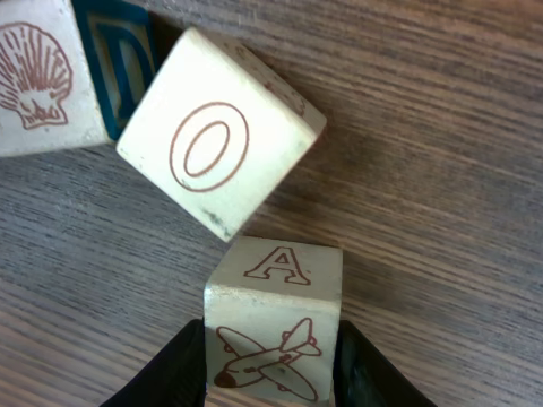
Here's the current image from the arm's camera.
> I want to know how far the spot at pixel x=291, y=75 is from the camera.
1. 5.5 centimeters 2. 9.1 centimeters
2
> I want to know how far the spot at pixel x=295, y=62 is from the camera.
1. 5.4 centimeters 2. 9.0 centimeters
2
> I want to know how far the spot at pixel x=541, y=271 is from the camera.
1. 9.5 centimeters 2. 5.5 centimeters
1
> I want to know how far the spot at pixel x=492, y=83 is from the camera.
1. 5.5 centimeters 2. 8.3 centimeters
2
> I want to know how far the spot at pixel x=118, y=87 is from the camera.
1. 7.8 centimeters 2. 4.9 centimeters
1
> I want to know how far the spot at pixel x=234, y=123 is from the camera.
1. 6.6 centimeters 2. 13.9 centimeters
1
